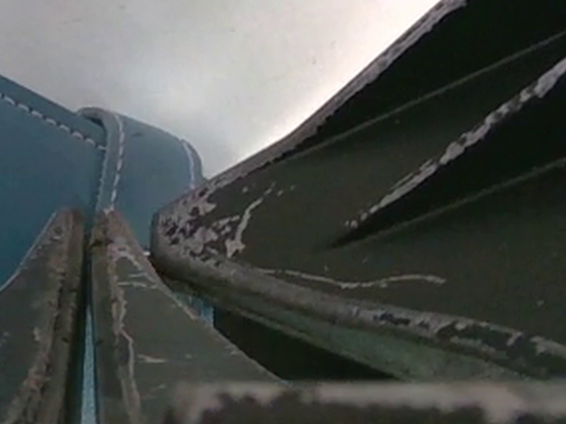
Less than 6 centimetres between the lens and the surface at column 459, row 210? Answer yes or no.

no

